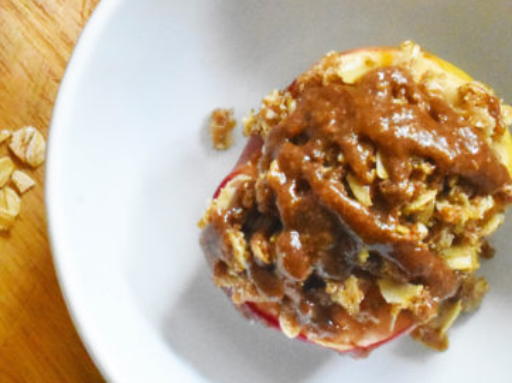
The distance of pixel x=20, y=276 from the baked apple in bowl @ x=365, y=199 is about 0.097 m.
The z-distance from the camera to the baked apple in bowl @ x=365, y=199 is 0.370 m.
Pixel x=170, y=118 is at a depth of 0.423 m.
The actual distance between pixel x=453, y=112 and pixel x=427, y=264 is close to 0.037 m.
